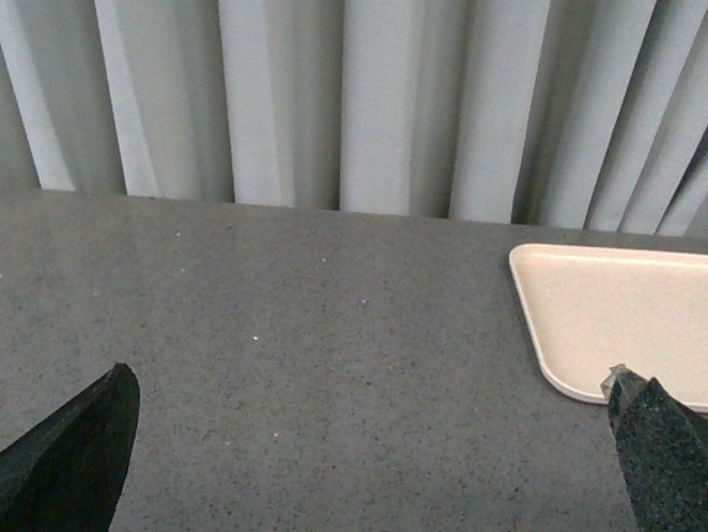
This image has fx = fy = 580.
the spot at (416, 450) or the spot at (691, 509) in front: the spot at (691, 509)
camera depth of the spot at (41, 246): 0.61 meters
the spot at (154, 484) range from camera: 0.35 meters
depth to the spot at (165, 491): 0.35 meters
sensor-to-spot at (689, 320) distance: 0.53 meters
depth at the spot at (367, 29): 0.58 meters
